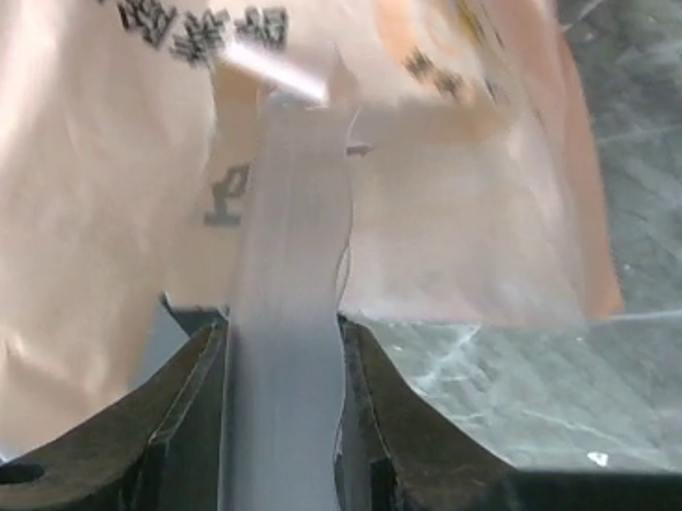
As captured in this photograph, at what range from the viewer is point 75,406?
0.438ft

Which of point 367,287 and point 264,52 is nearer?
point 264,52

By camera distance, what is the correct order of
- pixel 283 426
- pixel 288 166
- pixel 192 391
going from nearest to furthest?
pixel 192 391
pixel 283 426
pixel 288 166

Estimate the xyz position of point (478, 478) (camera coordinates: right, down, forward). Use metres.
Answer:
(0.014, 0.022, 0.074)

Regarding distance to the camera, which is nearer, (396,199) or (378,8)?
(378,8)

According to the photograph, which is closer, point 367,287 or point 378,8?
point 378,8

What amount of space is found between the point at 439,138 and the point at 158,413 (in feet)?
0.276

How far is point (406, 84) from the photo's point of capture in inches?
5.61

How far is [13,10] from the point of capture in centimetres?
13.7

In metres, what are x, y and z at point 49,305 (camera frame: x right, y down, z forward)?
(-0.054, 0.009, 0.134)

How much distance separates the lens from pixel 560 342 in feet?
1.113

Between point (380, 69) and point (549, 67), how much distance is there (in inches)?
1.58

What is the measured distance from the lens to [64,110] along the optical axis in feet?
0.445

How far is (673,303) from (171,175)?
23.4cm

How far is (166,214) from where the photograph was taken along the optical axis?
0.470 ft

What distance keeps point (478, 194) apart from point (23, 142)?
0.092m

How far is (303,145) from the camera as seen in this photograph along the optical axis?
0.155 metres

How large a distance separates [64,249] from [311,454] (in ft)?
0.195

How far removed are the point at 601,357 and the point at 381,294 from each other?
19.3 centimetres

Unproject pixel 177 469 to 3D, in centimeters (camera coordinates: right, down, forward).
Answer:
(-1.9, 2.5, 8.6)

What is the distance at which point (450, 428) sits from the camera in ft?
0.303

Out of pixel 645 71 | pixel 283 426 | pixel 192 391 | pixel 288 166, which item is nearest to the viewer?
pixel 192 391

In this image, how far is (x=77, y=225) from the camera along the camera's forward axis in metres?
0.136
